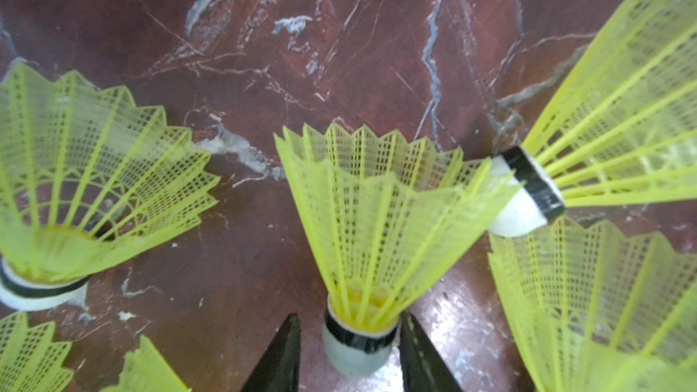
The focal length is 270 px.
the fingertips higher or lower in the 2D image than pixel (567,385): higher
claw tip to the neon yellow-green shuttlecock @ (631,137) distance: 9.8 cm
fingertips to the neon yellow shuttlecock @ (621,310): 9.8 cm to the right / 0.4 cm up / 0.5 cm forward
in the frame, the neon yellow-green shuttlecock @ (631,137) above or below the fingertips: above
